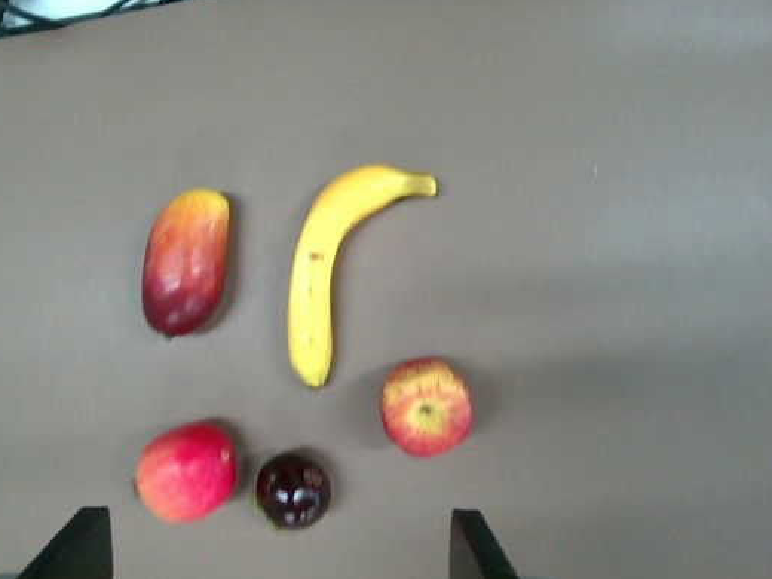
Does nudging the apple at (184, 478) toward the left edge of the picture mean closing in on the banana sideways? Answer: no
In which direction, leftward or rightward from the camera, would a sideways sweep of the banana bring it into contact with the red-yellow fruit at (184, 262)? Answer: leftward
